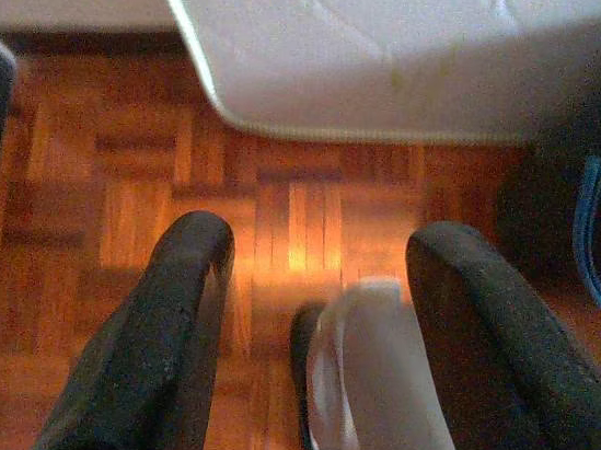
Which object lies further away from the lens, pixel (471, 7) or pixel (331, 232)? pixel (331, 232)
what's the real distance pixel (88, 272) to pixel (457, 53) 0.542 m
Tell me if pixel (415, 6) is nearer to the camera than 0.2 m. Write 1 for yes and 0 for no. 0
